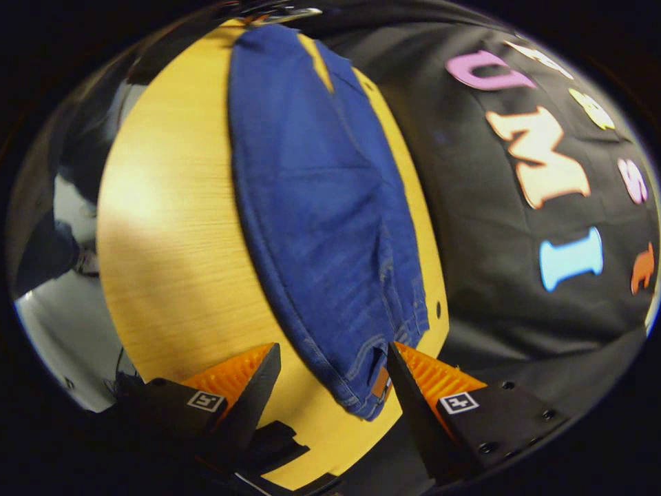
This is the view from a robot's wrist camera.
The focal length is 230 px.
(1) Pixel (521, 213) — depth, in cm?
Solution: 47.1 cm.
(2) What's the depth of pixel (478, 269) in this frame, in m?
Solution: 0.597 m.
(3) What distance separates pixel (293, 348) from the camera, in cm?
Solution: 16.7 cm.
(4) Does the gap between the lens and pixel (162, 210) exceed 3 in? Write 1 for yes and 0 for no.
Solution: 1
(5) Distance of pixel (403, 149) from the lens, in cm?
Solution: 60.5 cm.
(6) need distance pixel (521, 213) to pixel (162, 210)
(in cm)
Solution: 78.0 cm.
